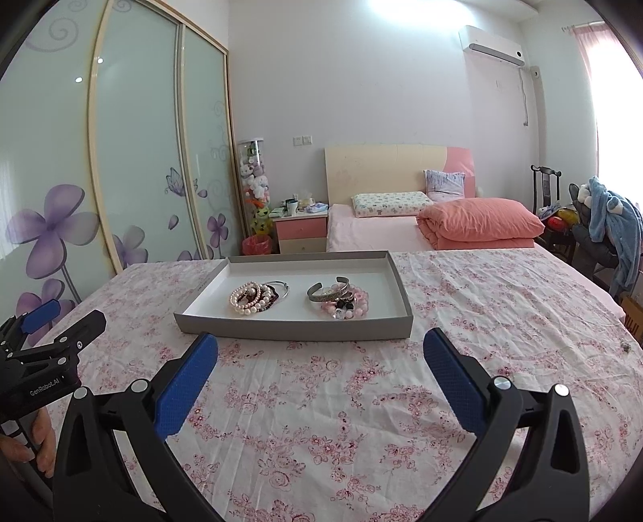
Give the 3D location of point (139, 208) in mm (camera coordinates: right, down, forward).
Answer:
(-958, -275, 1036)

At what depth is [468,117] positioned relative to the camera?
6.161 feet

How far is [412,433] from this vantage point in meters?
0.167

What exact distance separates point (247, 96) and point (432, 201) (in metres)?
1.998

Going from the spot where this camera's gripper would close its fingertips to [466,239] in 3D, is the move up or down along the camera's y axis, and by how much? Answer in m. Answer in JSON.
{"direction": "up", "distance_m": 0.140}

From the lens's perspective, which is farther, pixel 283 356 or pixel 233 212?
pixel 233 212

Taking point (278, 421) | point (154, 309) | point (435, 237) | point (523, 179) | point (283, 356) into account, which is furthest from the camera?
point (523, 179)

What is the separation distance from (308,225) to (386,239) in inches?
32.60

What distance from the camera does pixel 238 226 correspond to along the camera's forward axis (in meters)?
2.325

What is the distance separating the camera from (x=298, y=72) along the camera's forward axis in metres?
1.843

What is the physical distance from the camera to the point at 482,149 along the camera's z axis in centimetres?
199.1

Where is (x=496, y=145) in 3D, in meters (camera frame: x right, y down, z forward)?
(1.877, -1.228, 1.952)

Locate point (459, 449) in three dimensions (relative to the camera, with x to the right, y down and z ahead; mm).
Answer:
(118, 160, 139)

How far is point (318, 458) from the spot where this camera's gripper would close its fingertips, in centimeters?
13.0

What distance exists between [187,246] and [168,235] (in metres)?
0.213

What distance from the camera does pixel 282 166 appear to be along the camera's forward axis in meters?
2.229

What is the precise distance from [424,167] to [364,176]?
1.931 feet

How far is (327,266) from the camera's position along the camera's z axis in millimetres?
472

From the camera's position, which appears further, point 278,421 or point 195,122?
point 195,122

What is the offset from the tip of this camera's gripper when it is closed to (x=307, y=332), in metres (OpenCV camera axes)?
(-0.017, 0.050, 0.160)

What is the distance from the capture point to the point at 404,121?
1981mm

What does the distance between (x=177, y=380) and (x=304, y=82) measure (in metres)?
2.503

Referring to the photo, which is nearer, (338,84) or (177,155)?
(177,155)

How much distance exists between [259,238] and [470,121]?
243.6 cm

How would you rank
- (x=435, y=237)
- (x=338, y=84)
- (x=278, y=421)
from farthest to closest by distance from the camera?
(x=338, y=84)
(x=435, y=237)
(x=278, y=421)

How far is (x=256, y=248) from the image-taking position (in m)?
2.065

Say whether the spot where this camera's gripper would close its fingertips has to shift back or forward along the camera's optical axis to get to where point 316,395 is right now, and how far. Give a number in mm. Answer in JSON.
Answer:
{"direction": "forward", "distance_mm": 93}
